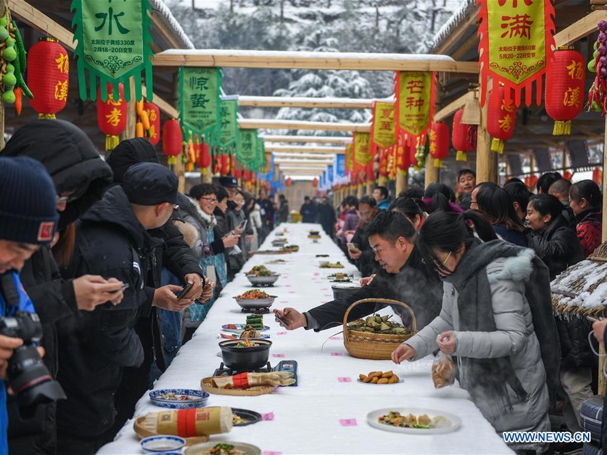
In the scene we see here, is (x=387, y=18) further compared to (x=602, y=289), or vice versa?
(x=387, y=18)

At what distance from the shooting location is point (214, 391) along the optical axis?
2785 mm

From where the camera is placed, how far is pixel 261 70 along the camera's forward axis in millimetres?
47407

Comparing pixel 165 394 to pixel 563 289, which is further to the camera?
pixel 563 289

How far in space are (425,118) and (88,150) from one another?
26.9ft

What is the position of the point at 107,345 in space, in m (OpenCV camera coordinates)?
(-0.76, 0.46, 2.76)

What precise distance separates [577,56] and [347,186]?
2526 centimetres

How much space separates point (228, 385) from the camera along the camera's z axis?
9.29ft

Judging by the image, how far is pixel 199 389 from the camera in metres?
2.87

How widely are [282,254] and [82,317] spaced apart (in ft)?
24.9

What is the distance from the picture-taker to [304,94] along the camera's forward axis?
43906 millimetres

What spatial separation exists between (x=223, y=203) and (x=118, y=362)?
232 inches

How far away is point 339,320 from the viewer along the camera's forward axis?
12.8 ft

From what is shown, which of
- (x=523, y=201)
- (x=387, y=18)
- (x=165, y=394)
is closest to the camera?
(x=165, y=394)

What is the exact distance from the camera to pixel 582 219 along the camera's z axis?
566cm

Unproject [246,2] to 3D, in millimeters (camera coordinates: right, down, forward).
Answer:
(-4388, -17264, 54783)

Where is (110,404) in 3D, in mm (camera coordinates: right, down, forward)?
(-783, 716, 2893)

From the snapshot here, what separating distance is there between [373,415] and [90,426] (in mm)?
1130

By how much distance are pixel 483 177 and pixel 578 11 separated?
2.08 m

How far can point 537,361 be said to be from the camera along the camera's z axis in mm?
2902

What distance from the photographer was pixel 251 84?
46.2 m

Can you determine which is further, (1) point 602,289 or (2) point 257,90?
(2) point 257,90

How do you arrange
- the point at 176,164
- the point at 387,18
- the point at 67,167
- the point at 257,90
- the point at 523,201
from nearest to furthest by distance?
the point at 67,167 < the point at 523,201 < the point at 176,164 < the point at 257,90 < the point at 387,18
